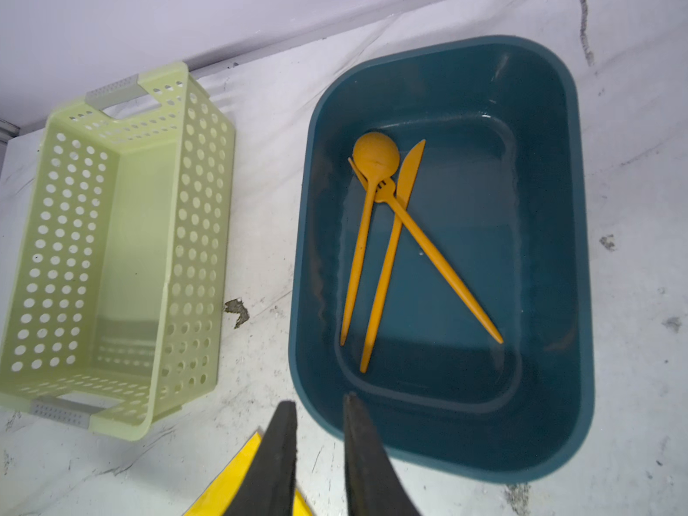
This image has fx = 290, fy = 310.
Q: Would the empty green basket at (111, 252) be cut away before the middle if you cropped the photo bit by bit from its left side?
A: yes
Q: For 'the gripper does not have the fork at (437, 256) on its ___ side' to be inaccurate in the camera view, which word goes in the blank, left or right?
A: right
